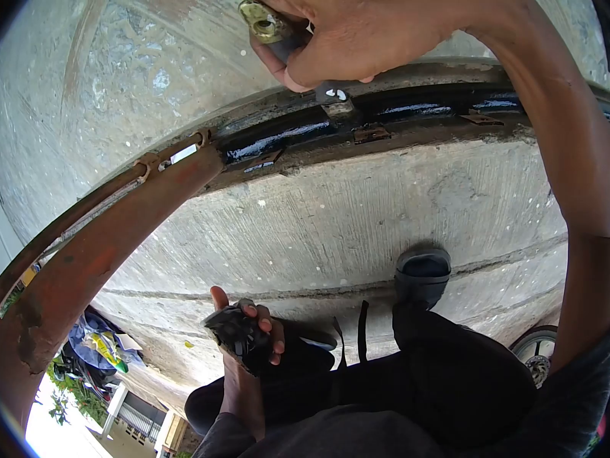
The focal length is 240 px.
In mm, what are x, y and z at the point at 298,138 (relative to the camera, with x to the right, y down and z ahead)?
(-7, -104, 257)

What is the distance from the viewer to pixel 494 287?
1.536 feet

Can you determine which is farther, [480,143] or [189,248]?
[189,248]

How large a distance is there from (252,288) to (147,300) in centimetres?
56.0

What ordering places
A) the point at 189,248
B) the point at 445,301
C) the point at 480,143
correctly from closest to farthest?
the point at 480,143 → the point at 189,248 → the point at 445,301

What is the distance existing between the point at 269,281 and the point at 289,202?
0.735 ft

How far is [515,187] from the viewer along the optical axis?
0.280 m

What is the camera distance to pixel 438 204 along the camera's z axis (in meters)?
0.326

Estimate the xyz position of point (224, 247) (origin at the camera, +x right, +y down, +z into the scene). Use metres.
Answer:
(-0.160, 0.038, 0.452)

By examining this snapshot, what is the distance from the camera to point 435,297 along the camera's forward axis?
1.338ft

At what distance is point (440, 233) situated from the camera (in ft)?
1.202

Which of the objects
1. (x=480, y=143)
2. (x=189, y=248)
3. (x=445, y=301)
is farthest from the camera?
(x=445, y=301)

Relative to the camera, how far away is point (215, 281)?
539 mm

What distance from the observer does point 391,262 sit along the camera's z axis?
428 mm

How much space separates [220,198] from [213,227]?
0.076m

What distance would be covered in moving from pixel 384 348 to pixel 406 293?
1.624 feet

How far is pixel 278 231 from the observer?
40.5cm

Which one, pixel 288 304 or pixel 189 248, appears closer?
pixel 189 248

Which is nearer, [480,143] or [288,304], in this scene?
[480,143]

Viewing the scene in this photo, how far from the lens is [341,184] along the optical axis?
12.99 inches

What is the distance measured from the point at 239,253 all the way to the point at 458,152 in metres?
0.426

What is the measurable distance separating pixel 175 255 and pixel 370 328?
1.868ft

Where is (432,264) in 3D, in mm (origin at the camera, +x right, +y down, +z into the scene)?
(234, 66, 383)
